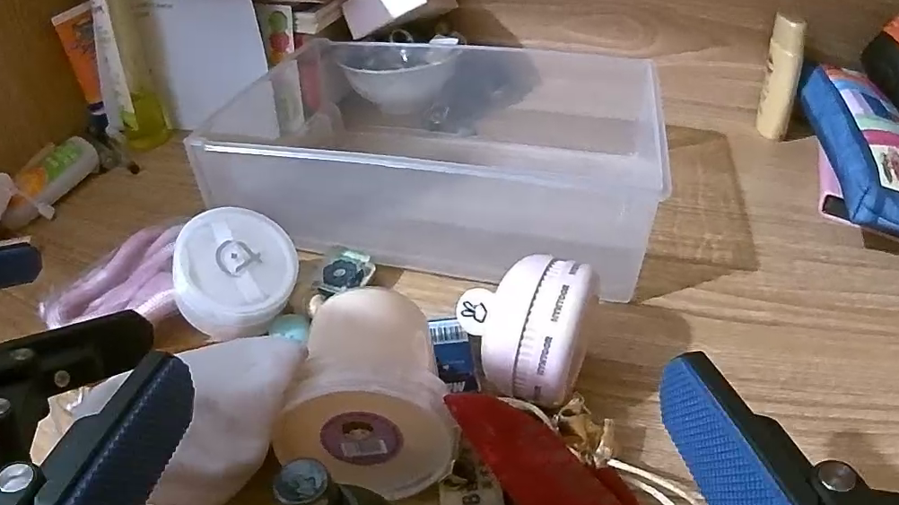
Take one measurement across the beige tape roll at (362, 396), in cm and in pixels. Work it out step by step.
True size ≈ 5.3 cm
Edges: (300, 364), (451, 416)
Size in the image = √((451 − 300)² + (416 − 364)²) = 160 px
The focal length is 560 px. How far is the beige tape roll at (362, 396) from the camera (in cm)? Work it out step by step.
Distance = focal length × true size / size in the image = 560 × 5.3 / 160 = 18.6 cm
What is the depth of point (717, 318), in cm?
25.5
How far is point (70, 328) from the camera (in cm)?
13.1
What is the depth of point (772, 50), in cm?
36.0
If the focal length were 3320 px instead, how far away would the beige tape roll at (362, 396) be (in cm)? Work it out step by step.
Distance = focal length × true size / size in the image = 3320 × 5.3 / 160 = 110.0 cm
